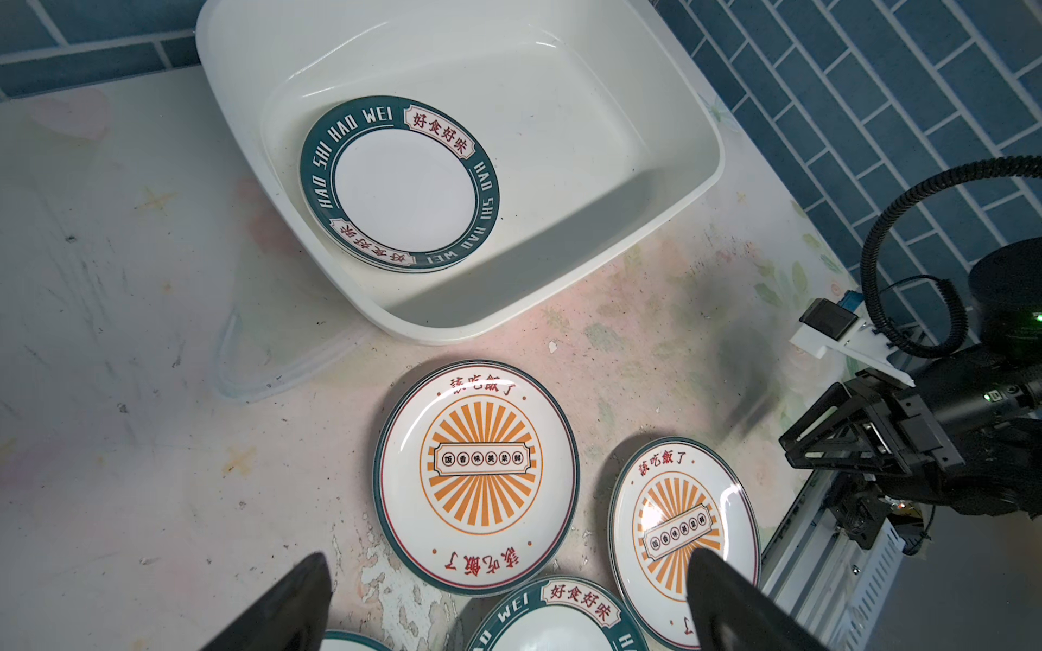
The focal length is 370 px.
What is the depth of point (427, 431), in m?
0.32
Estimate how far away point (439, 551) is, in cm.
29.3
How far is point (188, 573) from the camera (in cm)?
24.8
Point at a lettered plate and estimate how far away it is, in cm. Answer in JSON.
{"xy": [475, 473], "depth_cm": 32.2}
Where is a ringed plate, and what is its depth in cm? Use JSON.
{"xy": [562, 613], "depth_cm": 30.6}
